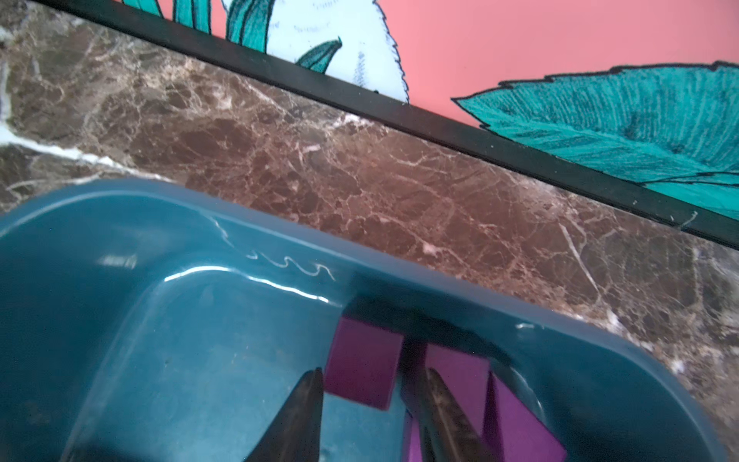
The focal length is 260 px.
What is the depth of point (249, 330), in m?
0.132
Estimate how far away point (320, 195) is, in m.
0.157
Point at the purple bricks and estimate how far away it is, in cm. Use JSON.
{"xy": [362, 347], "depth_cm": 10.8}
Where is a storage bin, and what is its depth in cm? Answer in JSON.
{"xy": [160, 319], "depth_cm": 12.9}
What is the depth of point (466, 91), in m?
0.183
